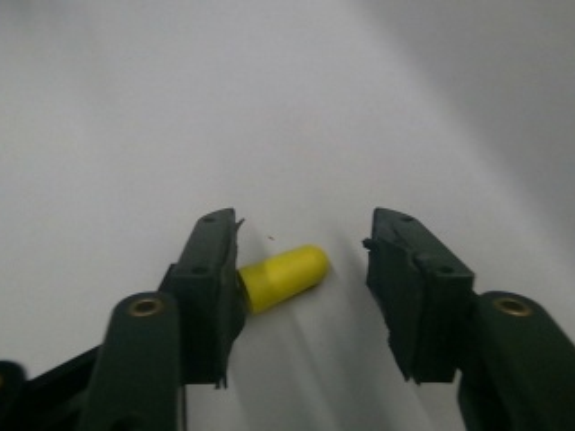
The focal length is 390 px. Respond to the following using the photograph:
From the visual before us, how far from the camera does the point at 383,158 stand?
13.0cm

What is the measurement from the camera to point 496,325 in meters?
0.062

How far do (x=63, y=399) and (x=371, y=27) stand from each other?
0.164m

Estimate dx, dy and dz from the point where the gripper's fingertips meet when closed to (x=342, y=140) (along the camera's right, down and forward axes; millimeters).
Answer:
(15, -34, 21)

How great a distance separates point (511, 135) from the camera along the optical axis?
13.6cm

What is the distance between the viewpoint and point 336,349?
10.1cm

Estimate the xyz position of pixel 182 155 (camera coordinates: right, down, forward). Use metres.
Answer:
(-0.035, -0.020, 0.129)

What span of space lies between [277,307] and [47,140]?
9.9 cm

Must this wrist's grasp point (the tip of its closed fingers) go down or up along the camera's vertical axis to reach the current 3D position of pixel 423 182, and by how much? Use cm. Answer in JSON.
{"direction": "up", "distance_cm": 1.9}

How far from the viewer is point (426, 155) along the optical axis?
131mm

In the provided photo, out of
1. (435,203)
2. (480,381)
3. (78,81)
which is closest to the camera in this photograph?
(480,381)

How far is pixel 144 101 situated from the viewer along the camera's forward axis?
14.1 cm

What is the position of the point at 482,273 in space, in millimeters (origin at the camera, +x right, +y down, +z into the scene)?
(55, 16, 112)

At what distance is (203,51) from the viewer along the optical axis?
0.506 feet

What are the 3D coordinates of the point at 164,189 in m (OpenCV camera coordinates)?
(-0.039, -0.008, 0.122)

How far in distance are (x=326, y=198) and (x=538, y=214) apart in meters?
0.064

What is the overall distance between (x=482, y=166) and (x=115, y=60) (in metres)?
0.141

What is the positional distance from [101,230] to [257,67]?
0.276 ft

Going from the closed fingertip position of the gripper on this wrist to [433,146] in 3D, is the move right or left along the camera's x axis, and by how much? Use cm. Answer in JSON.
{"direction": "right", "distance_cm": 4.5}

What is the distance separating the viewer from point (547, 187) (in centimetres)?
12.6

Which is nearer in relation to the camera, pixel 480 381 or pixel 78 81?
pixel 480 381

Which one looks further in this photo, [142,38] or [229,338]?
[142,38]

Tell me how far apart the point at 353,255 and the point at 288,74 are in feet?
0.251

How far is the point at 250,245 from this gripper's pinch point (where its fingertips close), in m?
0.015

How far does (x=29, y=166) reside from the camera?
126 millimetres

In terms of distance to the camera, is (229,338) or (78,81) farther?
(78,81)

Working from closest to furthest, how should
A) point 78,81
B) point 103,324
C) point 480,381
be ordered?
point 480,381 → point 103,324 → point 78,81
